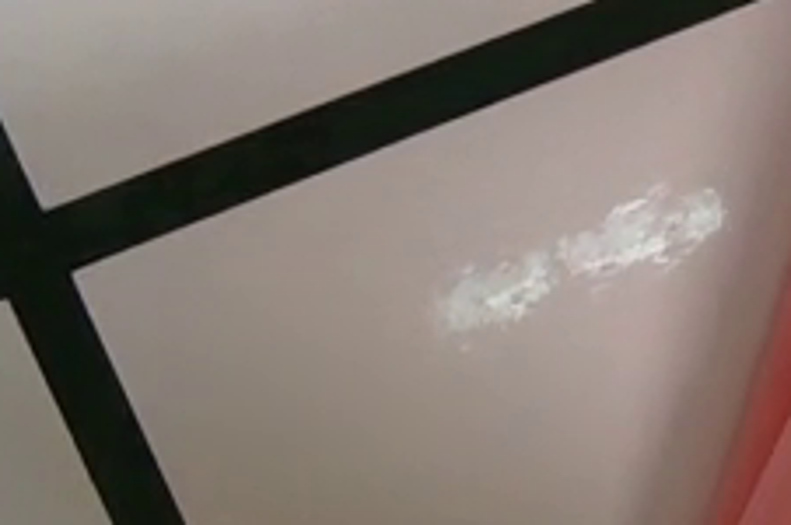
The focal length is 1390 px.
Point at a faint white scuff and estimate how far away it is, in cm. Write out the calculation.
Pixel: (656, 229)
Edges: (437, 323), (723, 199)
Size in the image = √((723 − 437)² + (323 − 199)²) = 312 px
Real size ≈ 2.2 cm
Depth = focal length × real size ÷ size in the image = 1390 × 2.2 ÷ 312 = 9.8 cm
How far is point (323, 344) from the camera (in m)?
0.089
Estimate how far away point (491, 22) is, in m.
0.091
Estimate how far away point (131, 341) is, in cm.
8.6
